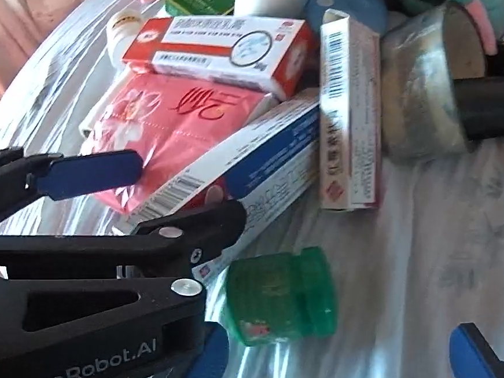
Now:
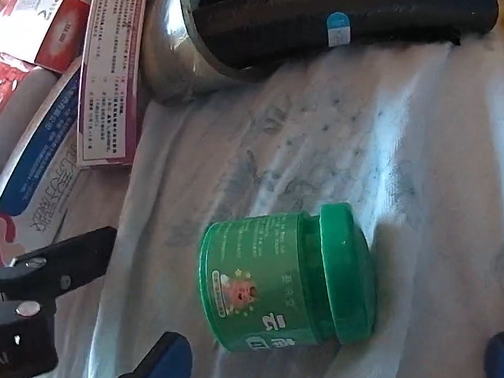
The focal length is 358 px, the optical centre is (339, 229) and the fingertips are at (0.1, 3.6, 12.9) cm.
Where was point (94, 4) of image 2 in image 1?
[348, 51]
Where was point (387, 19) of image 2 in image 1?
out of view
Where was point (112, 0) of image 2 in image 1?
[360, 52]
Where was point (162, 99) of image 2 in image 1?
[396, 156]
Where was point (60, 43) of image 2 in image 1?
[293, 66]
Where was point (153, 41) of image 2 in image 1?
[403, 105]
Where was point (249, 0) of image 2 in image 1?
[473, 85]
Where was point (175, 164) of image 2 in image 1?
[423, 216]
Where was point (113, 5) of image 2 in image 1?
[361, 57]
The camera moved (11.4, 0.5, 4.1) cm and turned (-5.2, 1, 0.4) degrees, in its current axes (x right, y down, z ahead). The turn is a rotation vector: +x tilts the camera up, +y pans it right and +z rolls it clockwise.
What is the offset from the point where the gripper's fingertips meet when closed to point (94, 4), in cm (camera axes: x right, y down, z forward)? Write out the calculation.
Match in image 1: (348, 51)
Lens distortion: too large to triangulate
Estimated depth ~ 11.3 cm
Right of the camera ~ -11.5 cm
Down from the camera ~ -10.5 cm
From the fingertips = (right, down, depth) - fingertips = (-11.5, -10.5, 11.3) - (0.1, 3.6, 12.9) = (-11.6, -14.1, -1.6) cm
Between the fingers? no
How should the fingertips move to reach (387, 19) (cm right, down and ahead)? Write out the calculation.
Match in image 1: out of view, so can't triangulate
Estimated depth ~ 14.4 cm
Right of the camera ~ 2.2 cm
Down from the camera ~ -9.7 cm
From the fingertips = (right, down, depth) - fingertips = (2.2, -9.7, 14.4) - (0.1, 3.6, 12.9) = (2.1, -13.3, 1.5) cm
Between the fingers? no
